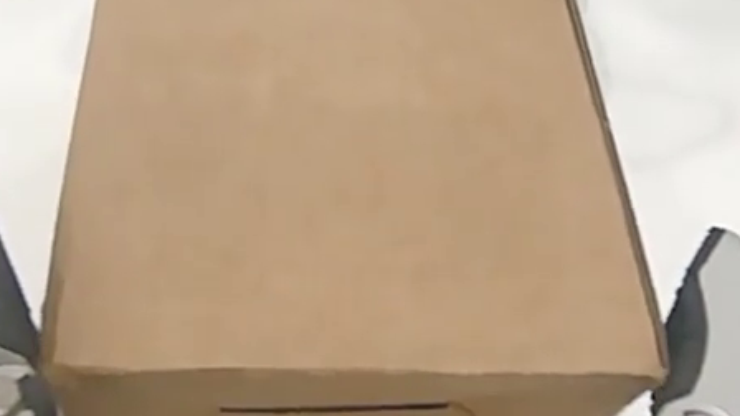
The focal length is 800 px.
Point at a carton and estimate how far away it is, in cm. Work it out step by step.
Position in the image: (337, 164)
Endpoints: (58, 216), (634, 223)
Apparent size = sqrt((634 - 58)^2 + (223 - 216)^2) = 576 px
Real size ≈ 7.9 cm
Depth = focal length * real size / apparent size = 800 * 7.9 / 576 = 11.0 cm
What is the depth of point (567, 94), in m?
0.12
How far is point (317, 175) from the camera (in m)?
0.11
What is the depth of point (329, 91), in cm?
12.0
